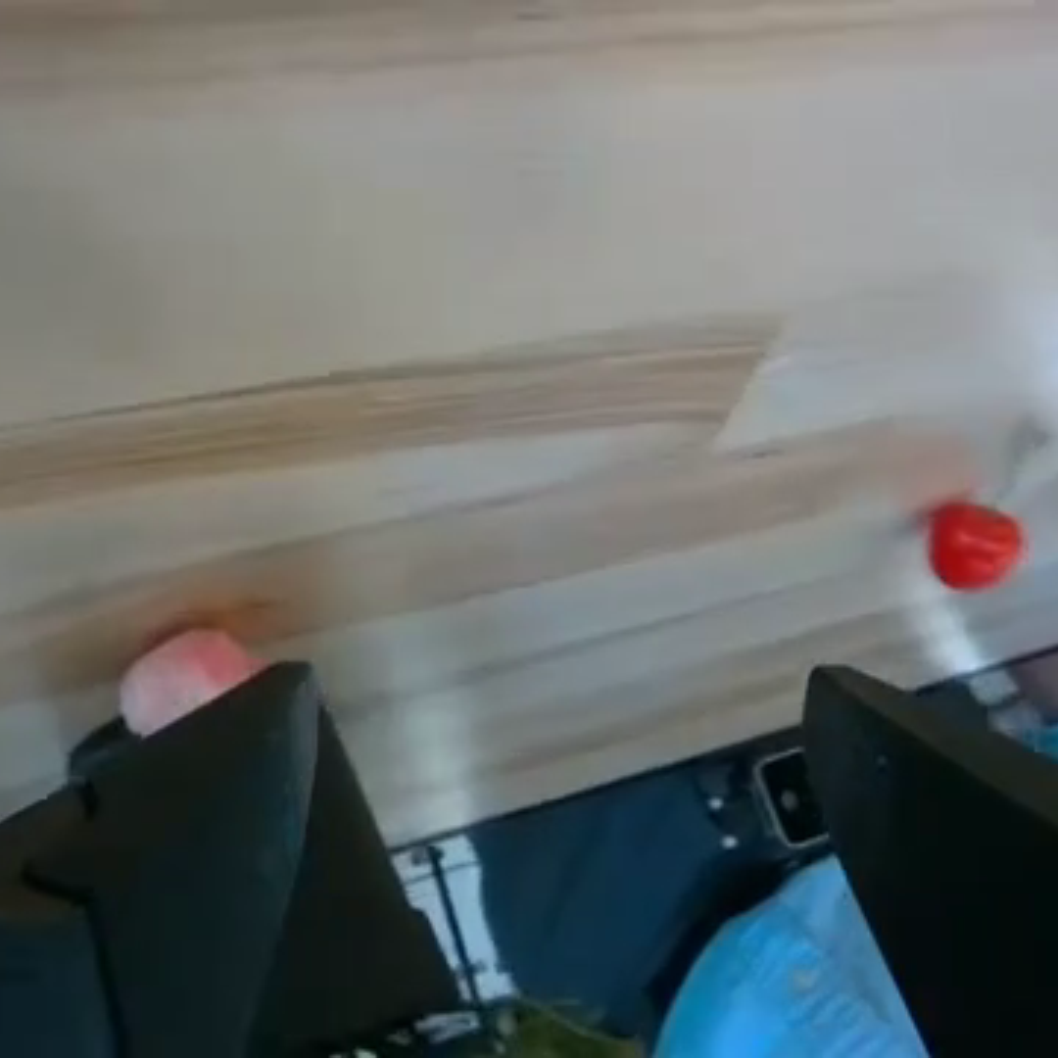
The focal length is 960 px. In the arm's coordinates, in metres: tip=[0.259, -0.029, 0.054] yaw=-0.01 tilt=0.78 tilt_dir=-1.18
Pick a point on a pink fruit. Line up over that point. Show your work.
Pink fruit: pixel (180, 677)
Going straight down, the gripper lands at: (356, 249)
Error right in the image ≈ -0.055 m
Error up in the image ≈ -0.088 m
Image right, in the arm's axes = (cos(yaw), sin(yaw)) = (cos(-0.01), sin(-0.01)) = (1.000, -0.010)
Image up, in the arm's axes = (-sin(yaw), cos(yaw)) = (0.010, 1.000)
Move = error right * image right + error up * image up = -0.055 * (1.000, -0.010) + (-0.088) * (0.010, 1.000) = (-0.056, -0.087) m
Target = tip + move = (0.259, -0.029) + (-0.056, -0.087) = (0.203, -0.116) m
Length of the move = sqrt((-0.056)^2 + (-0.087)^2) = 0.103 m
Lined up before moving (within 0.02 m)? 0.103 >= 0.02, so no
